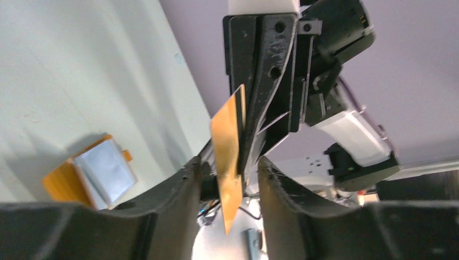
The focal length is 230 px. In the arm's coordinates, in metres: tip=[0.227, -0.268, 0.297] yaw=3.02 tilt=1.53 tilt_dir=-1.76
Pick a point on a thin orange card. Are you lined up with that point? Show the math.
Thin orange card: at (227, 143)
Going straight down, the gripper lands at: (228, 160)
Gap right in the image ≈ -0.017 m
Gap up in the image ≈ 0.000 m
Image right, in the arm's axes = (cos(yaw), sin(yaw)) = (cos(3.02), sin(3.02)) = (-0.993, 0.121)
Image up, in the arm's axes = (-sin(yaw), cos(yaw)) = (-0.121, -0.993)
Move = gap right × image right + gap up × image up = -0.017 × (-0.993, 0.121) + 0.000 × (-0.121, -0.993) = (0.017, -0.002) m
Target = tip + move = (0.227, -0.268) + (0.017, -0.002) = (0.244, -0.270) m
Distance to move = √(0.017² + (-0.002)²) = 0.017 m
Lined up (within 0.02 m)? 0.017 < 0.02, so yes
